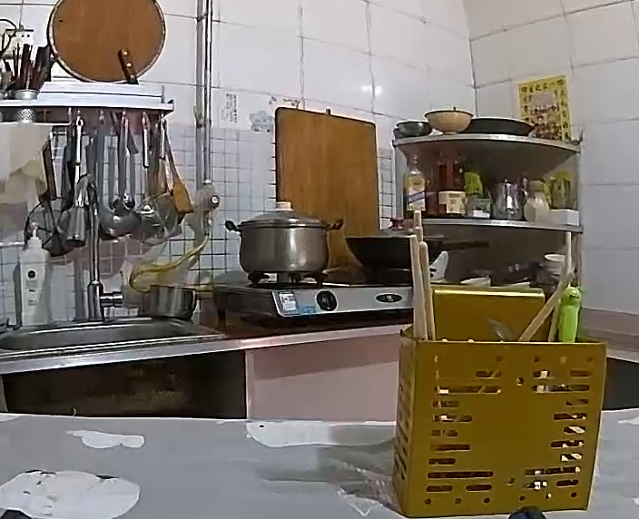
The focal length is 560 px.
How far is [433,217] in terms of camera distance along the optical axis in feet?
7.15

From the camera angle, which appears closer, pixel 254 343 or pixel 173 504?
pixel 173 504

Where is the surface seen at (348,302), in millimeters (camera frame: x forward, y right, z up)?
(1440, 76, -109)

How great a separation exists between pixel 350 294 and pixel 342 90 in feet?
3.22

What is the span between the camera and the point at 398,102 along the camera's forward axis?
2258 mm

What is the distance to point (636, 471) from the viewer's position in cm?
43.1

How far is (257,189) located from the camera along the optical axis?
6.134ft

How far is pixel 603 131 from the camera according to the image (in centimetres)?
199.4

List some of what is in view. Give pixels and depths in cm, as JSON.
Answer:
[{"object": "yellow holder", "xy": [498, 428], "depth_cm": 37.6}]

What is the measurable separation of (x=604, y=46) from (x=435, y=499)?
218.8 cm

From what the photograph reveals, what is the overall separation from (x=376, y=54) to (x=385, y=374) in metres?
1.35

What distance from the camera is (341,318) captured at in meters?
1.46

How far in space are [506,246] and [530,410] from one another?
2.07 metres

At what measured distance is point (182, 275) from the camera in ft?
5.52

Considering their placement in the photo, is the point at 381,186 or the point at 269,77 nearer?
the point at 269,77

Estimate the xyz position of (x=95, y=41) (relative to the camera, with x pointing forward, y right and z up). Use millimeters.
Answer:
(1542, -659, 697)

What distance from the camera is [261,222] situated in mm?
1492

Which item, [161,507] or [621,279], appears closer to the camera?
[161,507]
